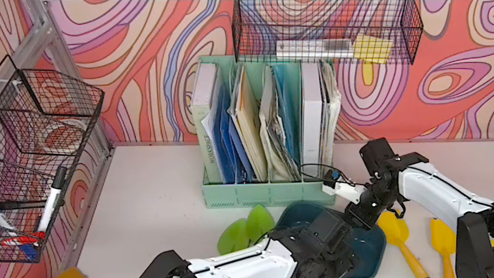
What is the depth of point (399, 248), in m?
1.007
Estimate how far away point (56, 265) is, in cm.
102.6
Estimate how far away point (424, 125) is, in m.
1.234
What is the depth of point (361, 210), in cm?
92.5
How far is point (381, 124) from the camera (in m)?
1.228
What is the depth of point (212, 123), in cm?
94.5
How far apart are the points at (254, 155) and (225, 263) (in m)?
0.516
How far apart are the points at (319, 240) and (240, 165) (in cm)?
37.5
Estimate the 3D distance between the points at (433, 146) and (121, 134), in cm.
90.4
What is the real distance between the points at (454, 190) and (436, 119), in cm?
59.2
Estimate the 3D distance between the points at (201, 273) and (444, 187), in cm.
40.3
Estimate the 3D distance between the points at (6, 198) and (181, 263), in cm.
44.8
